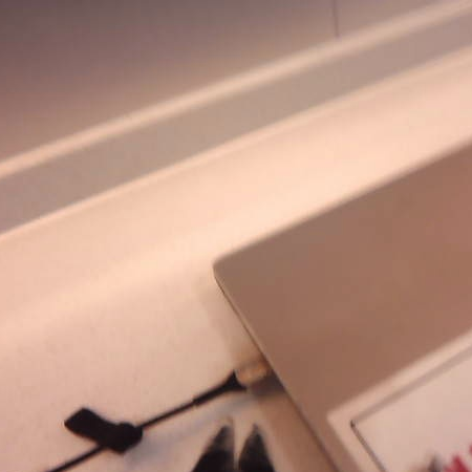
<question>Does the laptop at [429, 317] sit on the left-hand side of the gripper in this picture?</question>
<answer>nope</answer>
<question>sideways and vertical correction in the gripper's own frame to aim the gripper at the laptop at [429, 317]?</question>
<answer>It's 8.2 cm to the right and 6.8 cm down in the gripper's frame.</answer>
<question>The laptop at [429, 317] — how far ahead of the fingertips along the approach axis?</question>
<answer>13.3 cm along the approach axis.</answer>
